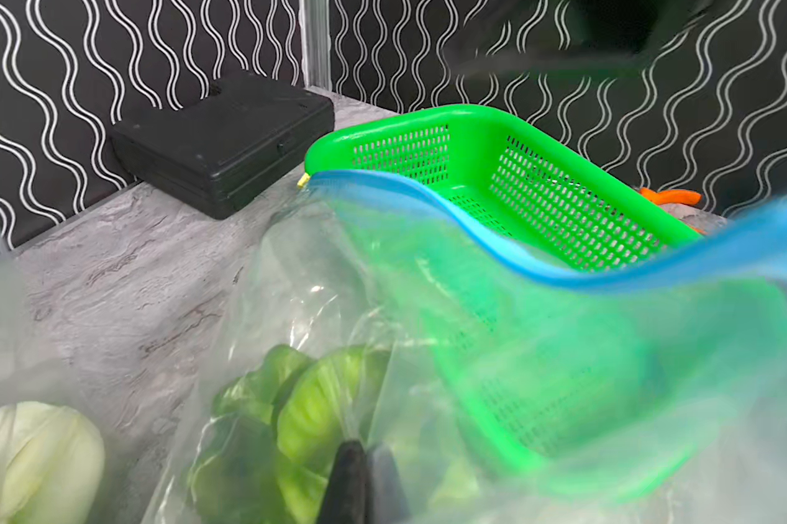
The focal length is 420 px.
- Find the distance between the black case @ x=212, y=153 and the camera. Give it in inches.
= 18.3
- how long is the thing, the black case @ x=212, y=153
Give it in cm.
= 25.2
